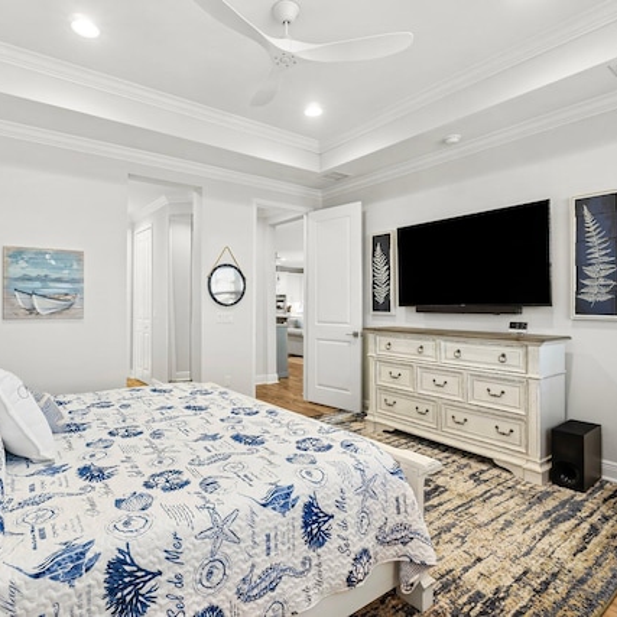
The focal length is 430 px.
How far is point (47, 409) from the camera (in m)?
1.978
